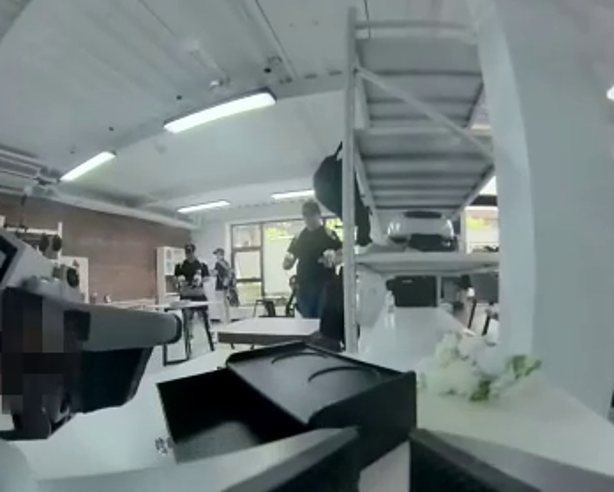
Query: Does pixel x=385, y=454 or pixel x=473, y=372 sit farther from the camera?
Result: pixel x=473, y=372
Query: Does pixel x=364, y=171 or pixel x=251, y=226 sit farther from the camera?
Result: pixel x=251, y=226
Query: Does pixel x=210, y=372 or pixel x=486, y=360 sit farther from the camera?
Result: pixel x=210, y=372
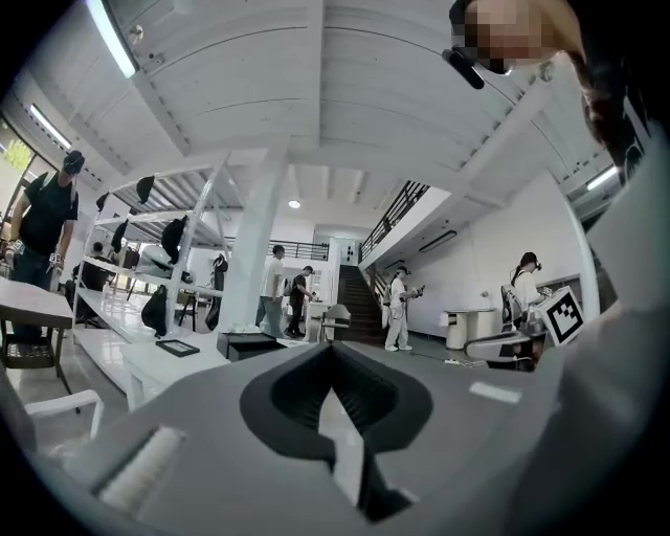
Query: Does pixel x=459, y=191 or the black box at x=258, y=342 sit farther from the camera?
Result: pixel x=459, y=191
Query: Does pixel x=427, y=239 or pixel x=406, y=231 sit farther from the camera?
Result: pixel x=427, y=239
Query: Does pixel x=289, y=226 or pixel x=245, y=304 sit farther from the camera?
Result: pixel x=289, y=226
